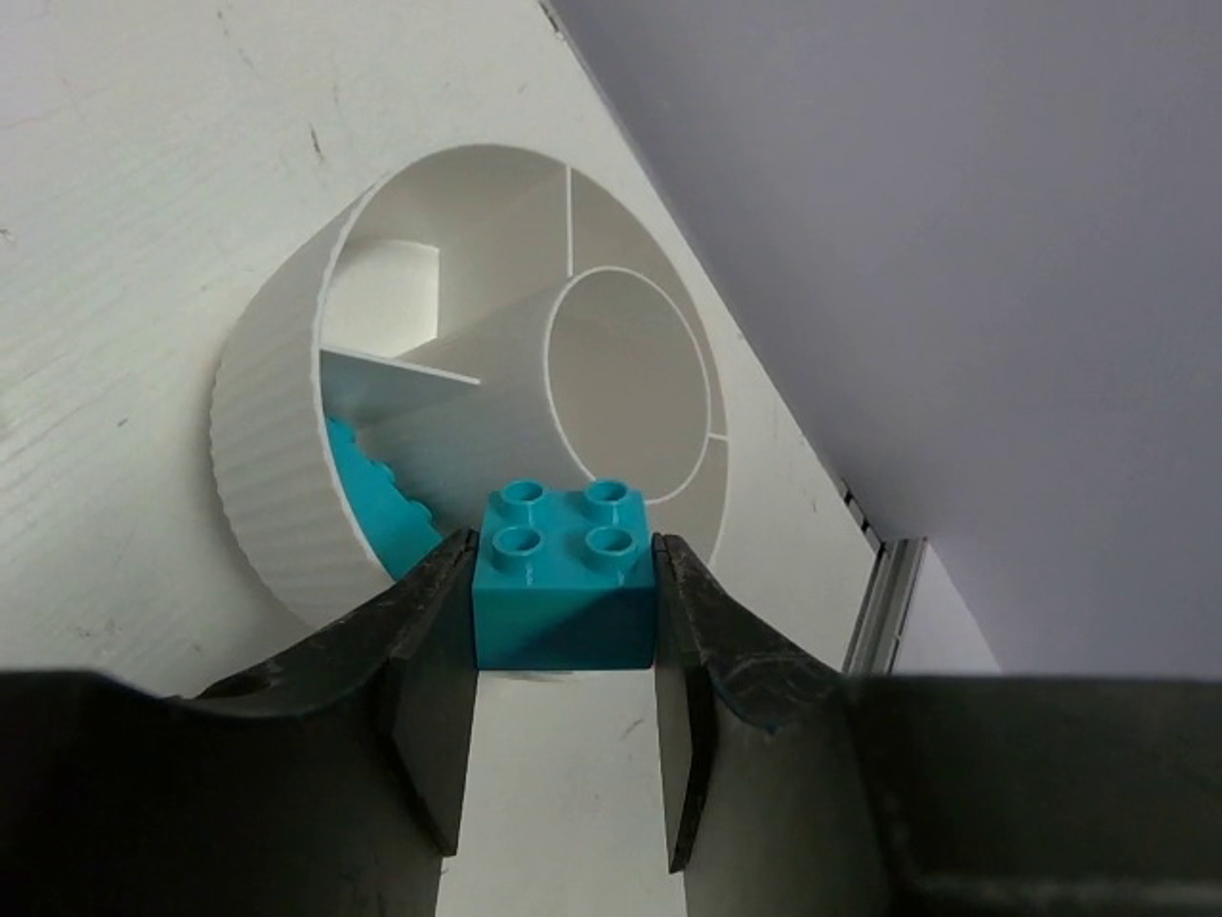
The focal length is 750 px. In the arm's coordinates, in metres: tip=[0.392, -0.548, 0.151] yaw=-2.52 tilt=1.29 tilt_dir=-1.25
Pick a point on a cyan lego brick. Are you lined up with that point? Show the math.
Cyan lego brick: at (562, 591)
Going straight down, the gripper lands at: (569, 550)
Offset right in the image ≈ -0.013 m
Offset up in the image ≈ -0.010 m
Image right, in the arm's axes = (cos(yaw), sin(yaw)) = (cos(-2.52), sin(-2.52)) = (-0.813, -0.582)
Image up, in the arm's axes = (-sin(yaw), cos(yaw)) = (0.582, -0.813)
Move = offset right * image right + offset up * image up = -0.013 * (-0.813, -0.582) + (-0.010) * (0.582, -0.813) = (0.005, 0.016) m
Goal = tip + move = (0.392, -0.548) + (0.005, 0.016) = (0.397, -0.532) m
Distance to move = sqrt(0.005^2 + 0.016^2) = 0.017 m
Lined up (within 0.02 m)? 0.017 < 0.02, so yes
